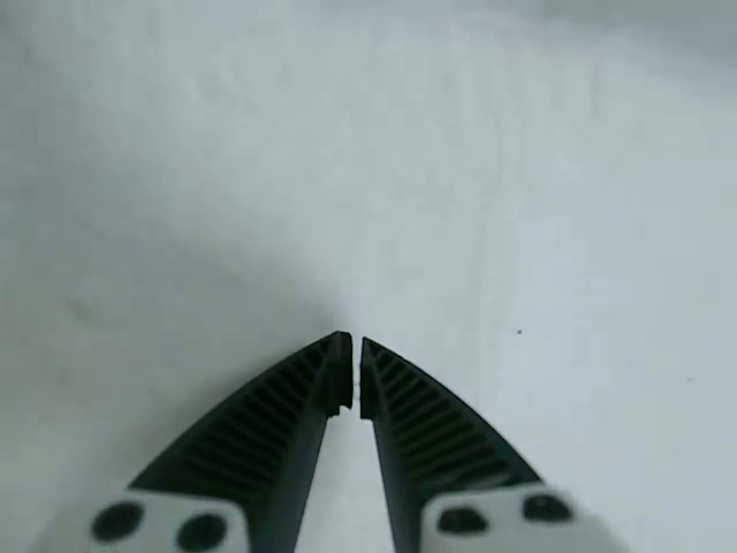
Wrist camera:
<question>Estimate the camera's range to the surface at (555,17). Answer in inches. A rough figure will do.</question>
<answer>approx. 5 inches</answer>
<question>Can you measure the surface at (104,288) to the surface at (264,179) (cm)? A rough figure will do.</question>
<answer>approx. 5 centimeters</answer>
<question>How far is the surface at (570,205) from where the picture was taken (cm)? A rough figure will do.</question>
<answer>approx. 14 centimeters</answer>
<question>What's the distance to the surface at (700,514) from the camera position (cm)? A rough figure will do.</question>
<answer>approx. 15 centimeters</answer>
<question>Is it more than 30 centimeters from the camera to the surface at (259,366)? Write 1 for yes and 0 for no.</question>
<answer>0</answer>
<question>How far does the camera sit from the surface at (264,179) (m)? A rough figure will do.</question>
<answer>approx. 0.13 meters</answer>
